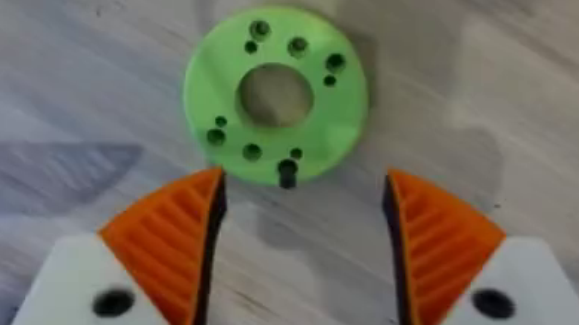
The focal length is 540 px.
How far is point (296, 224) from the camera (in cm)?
30.0
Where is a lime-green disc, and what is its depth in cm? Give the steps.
Location: (272, 36)
Opposite edges: (194, 136), (356, 55)
Apparent span = √((356 - 194)² + (136 - 55)²) = 181 px
Physical span ≈ 8.7 cm
Distance from the camera = focal length · physical span / apparent span = 540 · 8.7 / 181 = 26.0 cm
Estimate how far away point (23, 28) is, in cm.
27.7
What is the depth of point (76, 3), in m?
0.27
